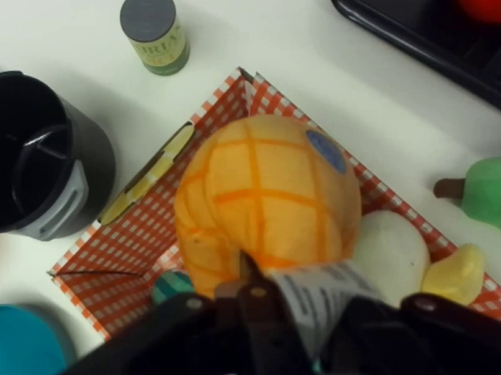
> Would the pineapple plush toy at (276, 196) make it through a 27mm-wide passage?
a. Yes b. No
b
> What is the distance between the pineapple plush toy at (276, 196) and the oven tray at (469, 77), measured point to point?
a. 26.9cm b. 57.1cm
a
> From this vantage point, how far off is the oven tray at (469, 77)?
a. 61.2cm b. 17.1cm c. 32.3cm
c
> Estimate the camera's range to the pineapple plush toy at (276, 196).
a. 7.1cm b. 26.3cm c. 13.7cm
c
